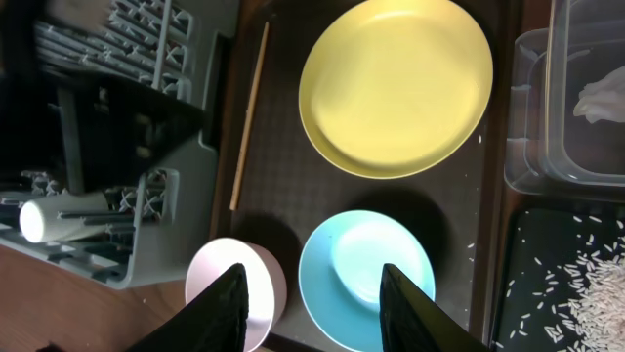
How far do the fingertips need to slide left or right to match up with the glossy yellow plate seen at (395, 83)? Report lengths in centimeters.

About 8.5 cm to the right.

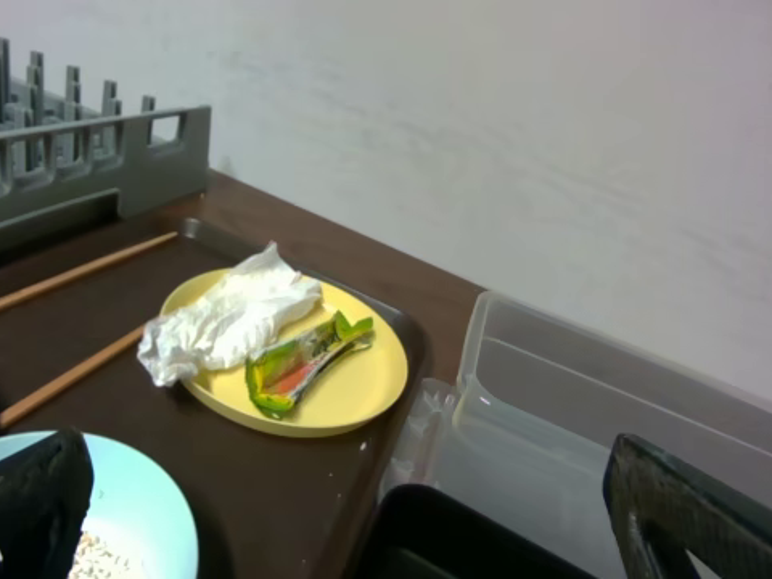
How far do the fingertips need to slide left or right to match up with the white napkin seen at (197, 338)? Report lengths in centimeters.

About 9.9 cm to the left.

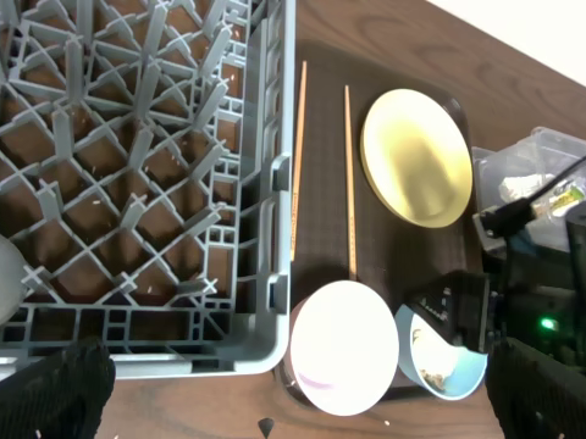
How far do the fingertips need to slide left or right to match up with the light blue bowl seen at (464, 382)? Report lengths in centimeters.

About 19.2 cm to the right.

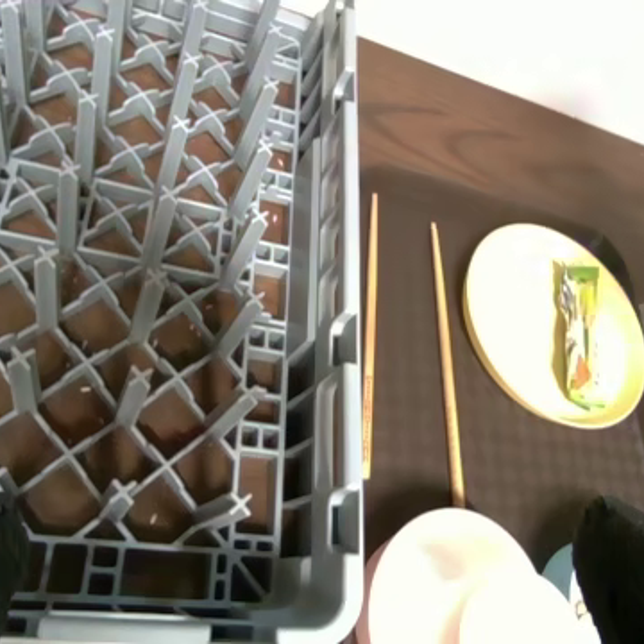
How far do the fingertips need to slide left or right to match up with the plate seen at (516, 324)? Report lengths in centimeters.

About 18.8 cm to the right.

